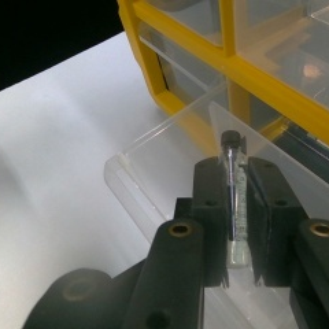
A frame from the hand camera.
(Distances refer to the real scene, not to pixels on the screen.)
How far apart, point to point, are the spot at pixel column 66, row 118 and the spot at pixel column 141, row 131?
It's about 10.3 cm.

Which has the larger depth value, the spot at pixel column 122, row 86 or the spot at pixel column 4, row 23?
Farther: the spot at pixel column 4, row 23

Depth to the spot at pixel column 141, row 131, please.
Its depth is about 32.9 cm.

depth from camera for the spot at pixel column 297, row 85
About 14.3 cm from the camera.

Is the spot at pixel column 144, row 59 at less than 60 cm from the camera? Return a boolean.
true

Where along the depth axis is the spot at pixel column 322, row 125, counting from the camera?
The spot at pixel column 322, row 125 sits about 13.1 cm away.

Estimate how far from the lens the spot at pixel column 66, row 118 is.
It's roughly 37.3 cm from the lens.

